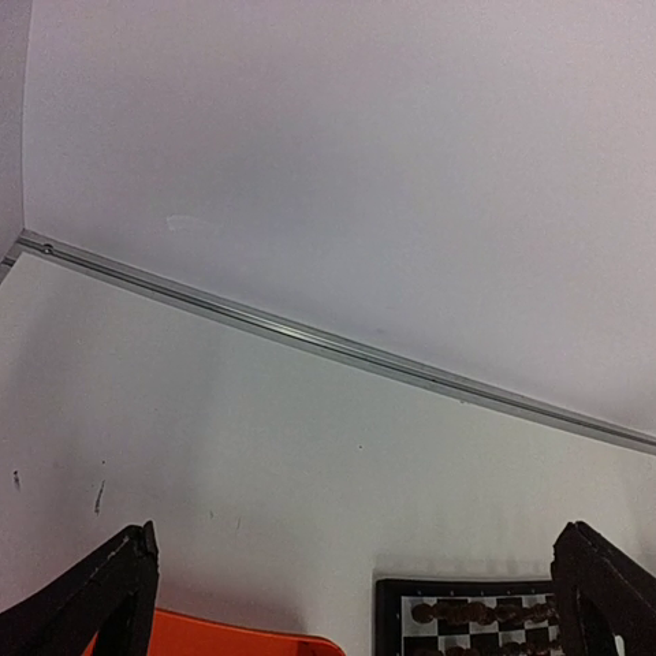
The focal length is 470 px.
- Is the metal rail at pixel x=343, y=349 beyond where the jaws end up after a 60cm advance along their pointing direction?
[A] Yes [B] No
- [B]
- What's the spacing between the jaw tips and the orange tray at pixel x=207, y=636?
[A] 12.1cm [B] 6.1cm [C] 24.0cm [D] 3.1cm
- [C]
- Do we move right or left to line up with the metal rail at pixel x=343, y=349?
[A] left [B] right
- [A]
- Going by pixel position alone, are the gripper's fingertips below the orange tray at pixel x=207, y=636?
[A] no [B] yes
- [A]
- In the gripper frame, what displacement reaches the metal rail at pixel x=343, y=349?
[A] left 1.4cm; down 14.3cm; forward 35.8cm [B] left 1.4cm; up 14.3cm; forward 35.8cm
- [A]
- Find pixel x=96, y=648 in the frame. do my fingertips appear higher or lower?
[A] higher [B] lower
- [A]
